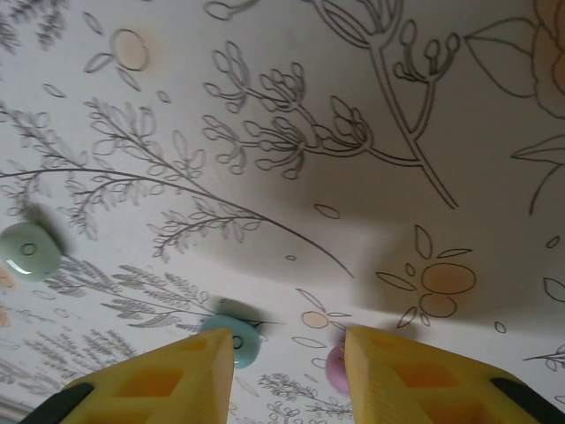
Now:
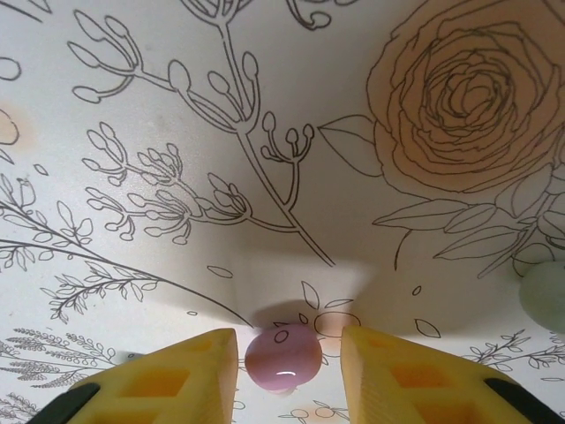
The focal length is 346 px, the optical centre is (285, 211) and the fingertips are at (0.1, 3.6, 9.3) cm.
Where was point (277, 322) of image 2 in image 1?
[380, 273]
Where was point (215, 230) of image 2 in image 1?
[330, 163]
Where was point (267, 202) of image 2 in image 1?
[392, 130]
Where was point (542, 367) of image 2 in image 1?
out of view
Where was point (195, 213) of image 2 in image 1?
[311, 143]
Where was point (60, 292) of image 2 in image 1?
[165, 229]
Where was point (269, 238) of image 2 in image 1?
[387, 173]
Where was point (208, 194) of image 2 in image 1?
[328, 121]
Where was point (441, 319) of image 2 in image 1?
out of view
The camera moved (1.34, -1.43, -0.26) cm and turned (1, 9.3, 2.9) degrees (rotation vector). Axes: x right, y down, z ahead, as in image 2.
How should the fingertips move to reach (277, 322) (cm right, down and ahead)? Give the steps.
Same point in image 1: (380, 273)
Lens distortion: small
Without the rotation = (380, 273) rotated by (-1, -9.3, -2.9) degrees = (325, 274)
Disparity in x = 325 - 277 = 48 px
Pixels from centre = 325 - 285 = 40 px
Depth = (focal length * move right - pixels from centre * move ahead) / disparity = (346 * 1.34 - 40 * (-0.26)) / 48 = (463.64 - (-10.4)) / 48 = 474.04 / 48 = 9.9 cm
Right of the camera = (x - centre x) * depth / focal length = (277 - 285) * 9.9 / 346 = -0.2 cm
Down from the camera = (y - centre y) * depth / focal length = (322 - 211) * 9.9 / 346 = 3.2 cm
From the fingertips = (right, down, depth) - fingertips = (-0.2, 3.2, 9.9) - (0.1, 3.6, 9.3) = (-0.3, -0.4, 0.6) cm
Between the fingers? maybe
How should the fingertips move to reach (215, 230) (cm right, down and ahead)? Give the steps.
Same point in image 1: (330, 163)
Lens distortion: small
Without the rotation = (330, 163) rotated by (-1, -9.3, -2.9) degrees = (271, 169)
Disparity in y = 169 - 230 = -61 px
Pixels from centre = 169 - 211 = -42 px
Depth = (focal length * move down - pixels from centre * move ahead) / disparity = (346 * (-1.43) - (-42) * (-0.26)) / (-61) = (-494.78 - 10.92) / (-61) = -505.7 / (-61) = 8.3 cm
Right of the camera = (x - centre x) * depth / focal length = (215 - 285) * 8.3 / 346 = -1.7 cm
Down from the camera = (y - centre y) * depth / focal length = (230 - 211) * 8.3 / 346 = 0.5 cm
From the fingertips = (right, down, depth) - fingertips = (-1.7, 0.5, 8.3) - (0.1, 3.6, 9.3) = (-1.8, -3.1, -1.0) cm
Between the fingers? no
